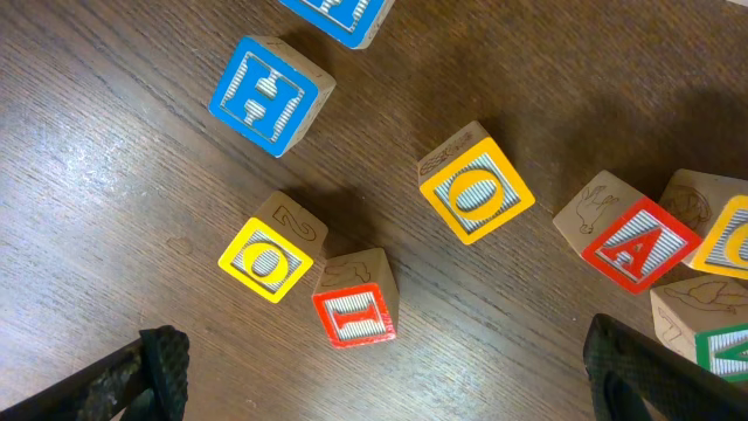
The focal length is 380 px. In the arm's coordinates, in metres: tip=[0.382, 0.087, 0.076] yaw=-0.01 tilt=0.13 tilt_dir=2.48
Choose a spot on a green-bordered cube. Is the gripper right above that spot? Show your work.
Green-bordered cube: at (722, 343)
Spot straight below the gripper: (392, 217)
Offset right in the image ~ 0.132 m
Offset up in the image ~ -0.034 m
Image right, in the arm's axes = (cos(yaw), sin(yaw)) = (cos(-0.01), sin(-0.01)) = (1.000, -0.010)
Image up, in the arm's axes = (-sin(yaw), cos(yaw)) = (0.010, 1.000)
Move = offset right * image right + offset up * image up = 0.132 * (1.000, -0.010) + (-0.034) * (0.010, 1.000) = (0.132, -0.035) m
Target = tip + move = (0.382, 0.087) + (0.132, -0.035) = (0.514, 0.052) m
Distance to move = sqrt(0.132**2 + (-0.035)**2) = 0.137 m
Lined up (within 0.02 m)? 0.137 >= 0.02, so no
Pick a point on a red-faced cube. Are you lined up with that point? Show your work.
Red-faced cube: at (357, 296)
Spot straight below the gripper: (392, 217)
Offset right in the image ~ -0.012 m
Offset up in the image ~ -0.023 m
Image right, in the arm's axes = (cos(yaw), sin(yaw)) = (cos(-0.01), sin(-0.01)) = (1.000, -0.010)
Image up, in the arm's axes = (-sin(yaw), cos(yaw)) = (0.010, 1.000)
Move = offset right * image right + offset up * image up = -0.012 * (1.000, -0.010) + (-0.023) * (0.010, 1.000) = (-0.012, -0.023) m
Target = tip + move = (0.382, 0.087) + (-0.012, -0.023) = (0.370, 0.064) m
Distance to move = sqrt((-0.012)**2 + (-0.023)**2) = 0.026 m
Lined up (within 0.02 m)? 0.026 >= 0.02, so no
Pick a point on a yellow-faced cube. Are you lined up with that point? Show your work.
Yellow-faced cube: at (473, 188)
Spot straight below the gripper: (392, 217)
Offset right in the image ~ 0.030 m
Offset up in the image ~ 0.025 m
Image right, in the arm's axes = (cos(yaw), sin(yaw)) = (cos(-0.01), sin(-0.01)) = (1.000, -0.010)
Image up, in the arm's axes = (-sin(yaw), cos(yaw)) = (0.010, 1.000)
Move = offset right * image right + offset up * image up = 0.030 * (1.000, -0.010) + 0.025 * (0.010, 1.000) = (0.030, 0.025) m
Target = tip + move = (0.382, 0.087) + (0.030, 0.025) = (0.412, 0.112) m
Distance to move = sqrt(0.030**2 + 0.025**2) = 0.039 m
Lined up (within 0.02 m)? 0.039 >= 0.02, so no
